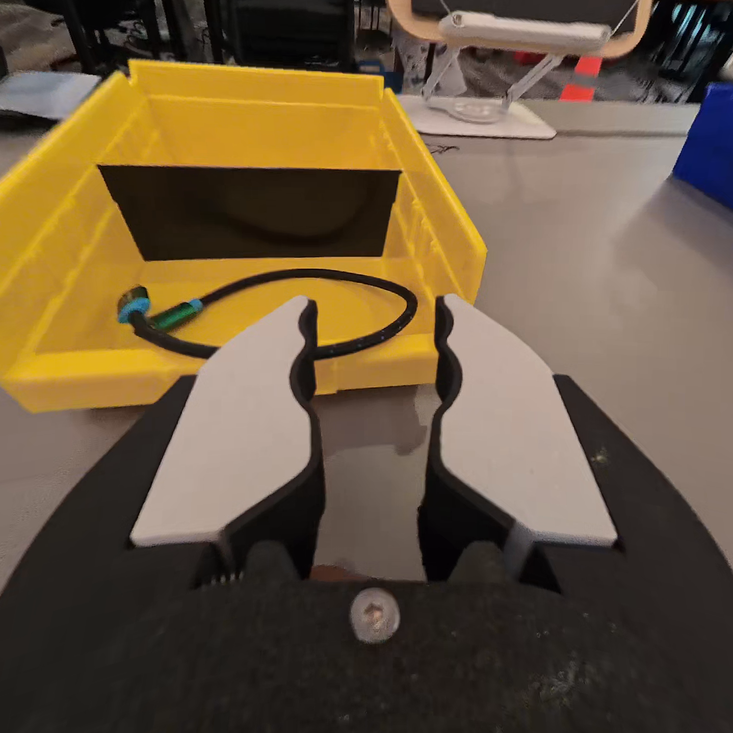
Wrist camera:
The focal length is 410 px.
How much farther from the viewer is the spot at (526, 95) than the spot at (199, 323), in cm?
262.4 centimeters
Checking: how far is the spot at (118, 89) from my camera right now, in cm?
28.9 centimeters
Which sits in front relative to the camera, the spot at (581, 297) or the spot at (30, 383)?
The spot at (30, 383)
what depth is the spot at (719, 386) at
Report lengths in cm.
27.0 centimeters
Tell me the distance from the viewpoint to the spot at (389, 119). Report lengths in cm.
31.1 centimeters
